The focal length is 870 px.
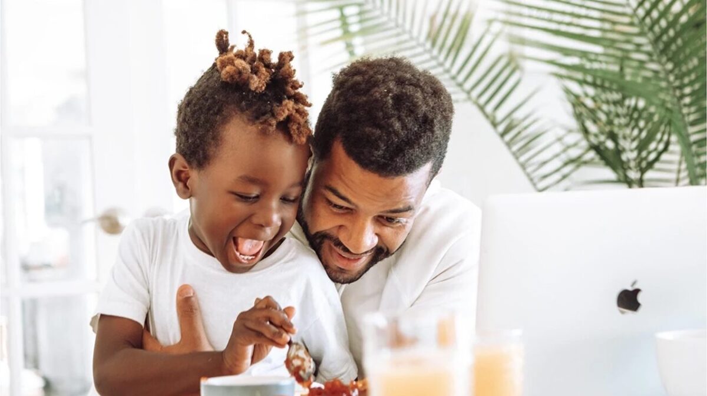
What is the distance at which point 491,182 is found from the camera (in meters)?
3.32

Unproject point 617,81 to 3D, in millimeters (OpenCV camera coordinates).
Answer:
(709, -312, 2342)

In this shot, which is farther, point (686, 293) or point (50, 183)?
point (50, 183)

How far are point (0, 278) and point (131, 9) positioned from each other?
0.92m

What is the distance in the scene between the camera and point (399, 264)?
1.59 m

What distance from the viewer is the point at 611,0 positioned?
9.84 feet

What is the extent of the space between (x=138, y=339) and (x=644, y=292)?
833 millimetres

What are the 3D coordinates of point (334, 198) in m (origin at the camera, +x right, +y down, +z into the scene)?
(-0.03, 0.00, 1.44)

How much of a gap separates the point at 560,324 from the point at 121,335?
750 millimetres

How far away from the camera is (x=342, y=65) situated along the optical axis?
305cm

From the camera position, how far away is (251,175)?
135cm

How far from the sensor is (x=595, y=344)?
3.35 ft

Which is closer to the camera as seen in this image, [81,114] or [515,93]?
[81,114]

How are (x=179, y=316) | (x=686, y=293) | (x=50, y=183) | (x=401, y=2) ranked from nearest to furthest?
(x=686, y=293)
(x=179, y=316)
(x=50, y=183)
(x=401, y=2)

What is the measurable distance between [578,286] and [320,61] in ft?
6.57

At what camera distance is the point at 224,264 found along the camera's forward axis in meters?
1.45

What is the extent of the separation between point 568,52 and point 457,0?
0.95m

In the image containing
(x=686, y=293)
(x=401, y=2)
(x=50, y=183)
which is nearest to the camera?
(x=686, y=293)

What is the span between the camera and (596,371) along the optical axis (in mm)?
1027

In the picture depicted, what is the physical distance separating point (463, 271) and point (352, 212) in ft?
0.86

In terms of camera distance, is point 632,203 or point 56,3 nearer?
point 632,203

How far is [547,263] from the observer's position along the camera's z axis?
3.38ft

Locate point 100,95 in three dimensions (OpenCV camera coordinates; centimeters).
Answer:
(-78, -32, 268)
